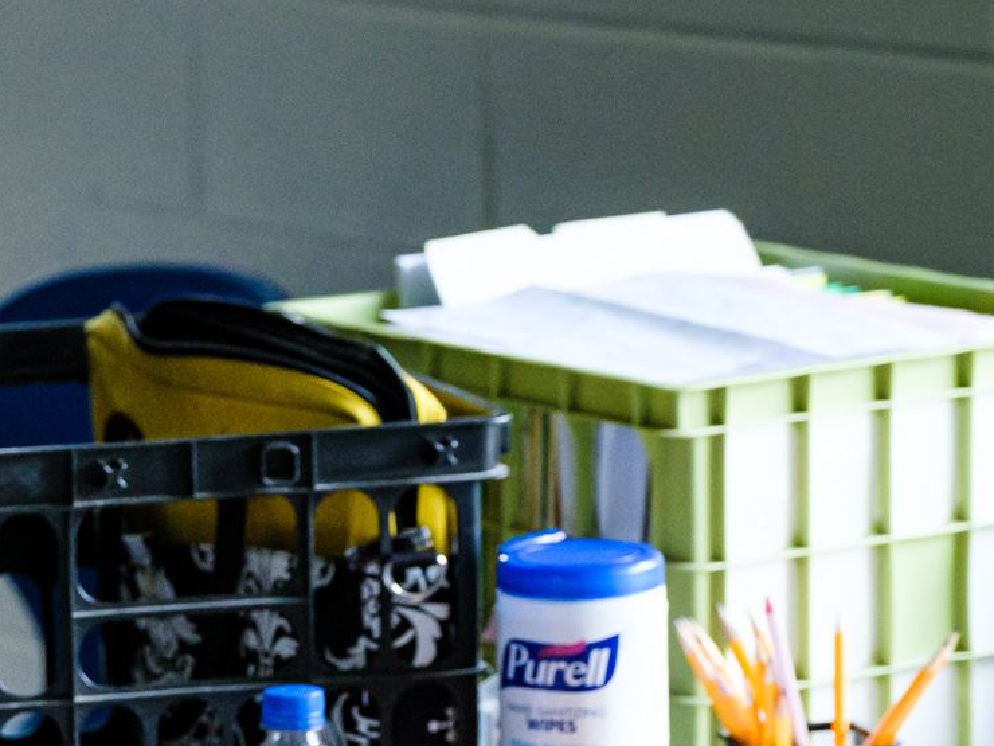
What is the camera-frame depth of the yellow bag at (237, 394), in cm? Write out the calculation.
Edges: (92, 416), (447, 416)
True span across the line of sight ≈ 20.2 cm
Apparent span = 447 - 92 = 355 px
Focal length ≈ 5100 px
Distance = focal length · true span / apparent span = 5100 · 20.2 / 355 = 290.2 cm
